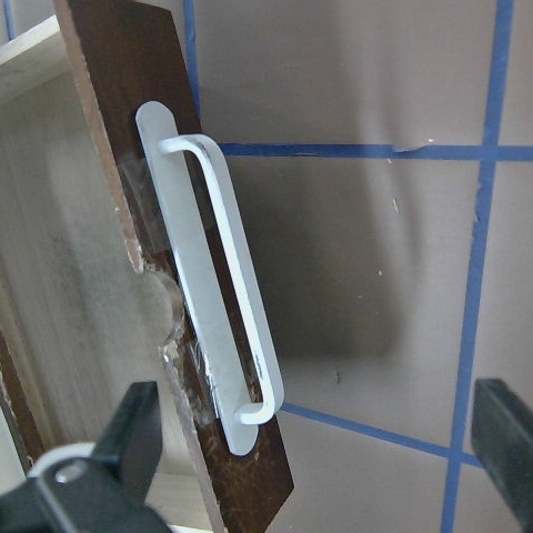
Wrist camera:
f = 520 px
Question: Is the white handle @ (163, 144) more than 2 centimeters wide, edge to edge?
Answer: yes

Question: How much does the white handle @ (163, 144) measure along its longest side? Give it in centimetres.
Answer: 16 centimeters

